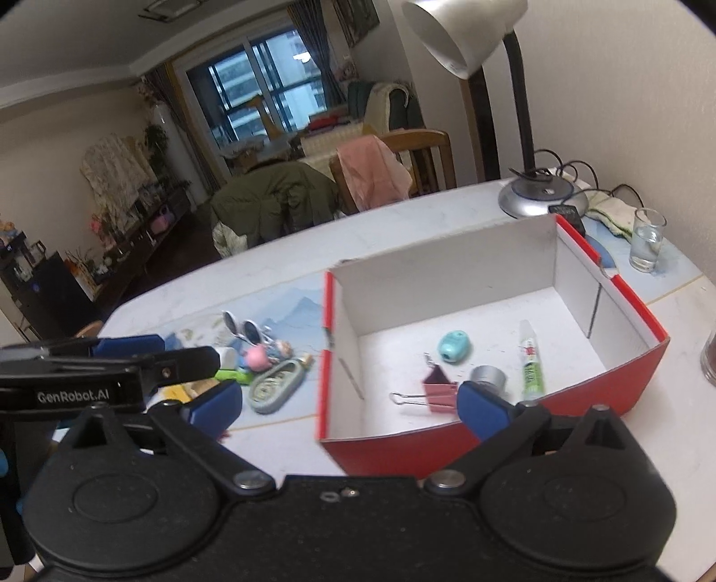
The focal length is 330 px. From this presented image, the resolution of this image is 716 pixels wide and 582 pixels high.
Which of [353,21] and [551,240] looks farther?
[353,21]

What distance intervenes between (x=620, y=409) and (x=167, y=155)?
5.259 metres

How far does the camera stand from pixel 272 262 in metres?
0.668

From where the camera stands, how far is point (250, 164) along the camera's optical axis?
3.234 metres

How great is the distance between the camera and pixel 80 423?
0.211 feet

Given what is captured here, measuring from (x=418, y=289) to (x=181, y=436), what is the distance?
34.5 cm

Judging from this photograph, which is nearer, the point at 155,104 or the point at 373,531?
the point at 373,531

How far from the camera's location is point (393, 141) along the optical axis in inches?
44.16

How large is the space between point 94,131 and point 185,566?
446.7cm

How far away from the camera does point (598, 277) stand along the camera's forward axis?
260 millimetres

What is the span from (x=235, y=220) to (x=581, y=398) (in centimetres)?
139.6

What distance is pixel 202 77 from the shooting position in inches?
147.81

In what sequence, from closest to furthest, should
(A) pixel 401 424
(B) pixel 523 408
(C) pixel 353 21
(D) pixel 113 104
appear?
(B) pixel 523 408 < (A) pixel 401 424 < (C) pixel 353 21 < (D) pixel 113 104

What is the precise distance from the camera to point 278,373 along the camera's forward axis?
40.8 cm

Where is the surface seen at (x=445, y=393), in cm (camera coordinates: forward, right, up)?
(28.8, 8.5, -8.0)

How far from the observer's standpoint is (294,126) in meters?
4.382

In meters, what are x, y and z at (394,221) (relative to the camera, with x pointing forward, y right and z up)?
(0.639, 0.082, 0.165)

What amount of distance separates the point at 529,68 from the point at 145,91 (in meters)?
5.148

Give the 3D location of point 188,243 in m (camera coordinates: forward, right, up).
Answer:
(3.480, -1.892, 0.721)

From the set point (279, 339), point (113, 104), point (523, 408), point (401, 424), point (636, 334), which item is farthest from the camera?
point (113, 104)

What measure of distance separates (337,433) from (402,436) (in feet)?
0.212

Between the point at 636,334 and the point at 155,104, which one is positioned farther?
the point at 155,104

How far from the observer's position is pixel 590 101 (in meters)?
0.481
